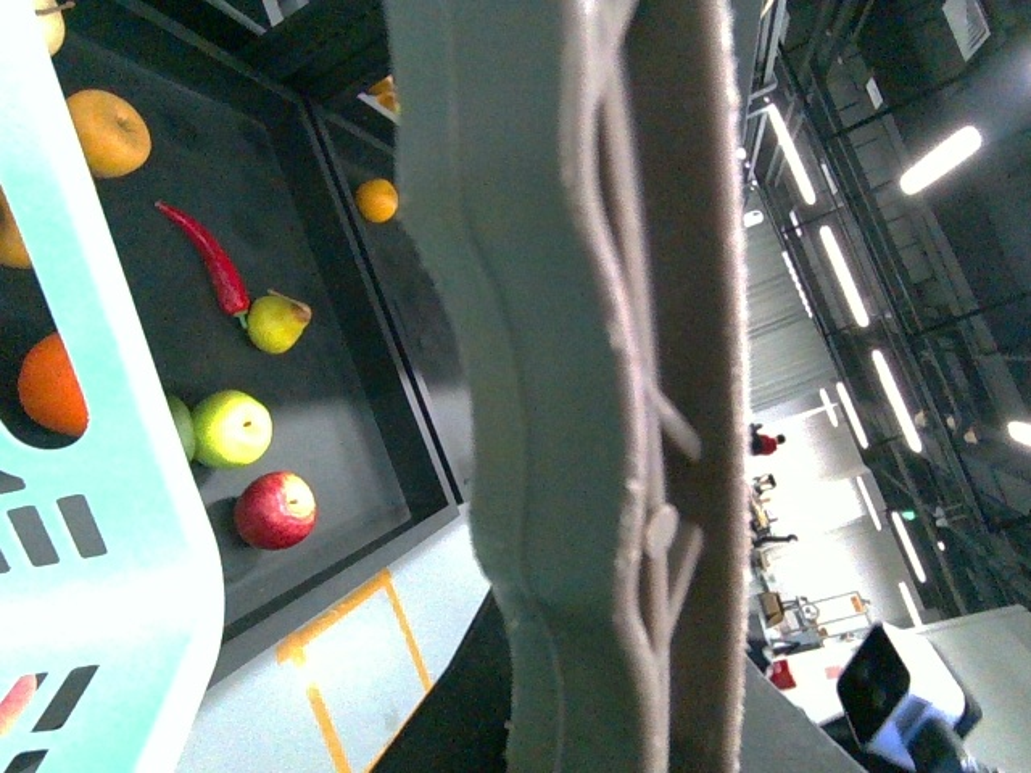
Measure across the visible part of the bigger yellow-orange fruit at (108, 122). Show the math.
Real size ≈ 8.1 cm
Opposite edges: (98, 90), (126, 172)
Size in the image = √((126 - 98)² + (172 - 90)²) = 87 px
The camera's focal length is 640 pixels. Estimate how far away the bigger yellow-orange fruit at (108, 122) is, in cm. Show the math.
Depth = focal length · real size / size in the image = 640 · 8.1 / 87 = 59.6 cm
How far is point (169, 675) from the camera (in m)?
0.198
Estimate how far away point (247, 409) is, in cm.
64.9
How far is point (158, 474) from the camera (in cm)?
20.7
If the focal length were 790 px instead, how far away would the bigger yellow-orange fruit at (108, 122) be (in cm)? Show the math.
Depth = focal length · real size / size in the image = 790 · 8.1 / 87 = 73.6 cm
